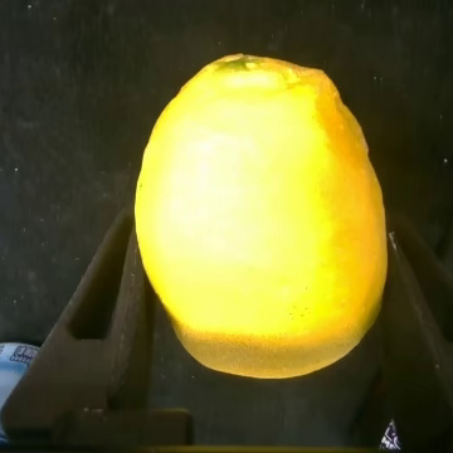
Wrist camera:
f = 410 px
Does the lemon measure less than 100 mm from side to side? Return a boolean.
True
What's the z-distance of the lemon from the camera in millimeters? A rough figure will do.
Roughly 86 mm
